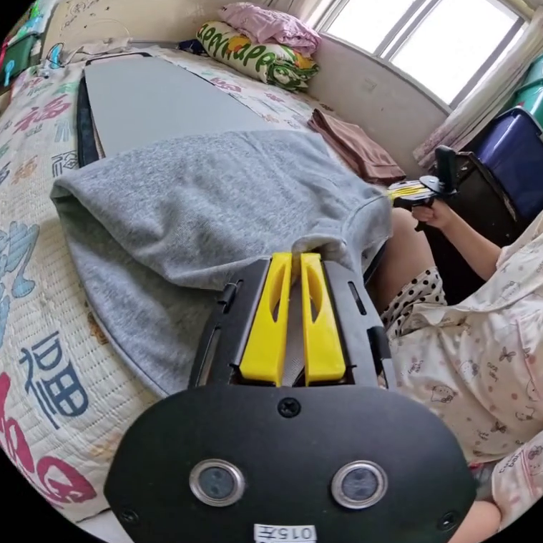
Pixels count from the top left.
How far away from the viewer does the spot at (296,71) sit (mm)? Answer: It's 1101 millimeters away.
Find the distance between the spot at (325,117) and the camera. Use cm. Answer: Estimated at 72.5 centimeters.
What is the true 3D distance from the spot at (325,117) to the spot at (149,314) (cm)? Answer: About 98.5 centimeters, straight-line.
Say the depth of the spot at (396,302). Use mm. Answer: Roughly 496 millimeters.
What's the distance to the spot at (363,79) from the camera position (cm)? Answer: About 102.3 centimeters from the camera.
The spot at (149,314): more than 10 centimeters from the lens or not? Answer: yes
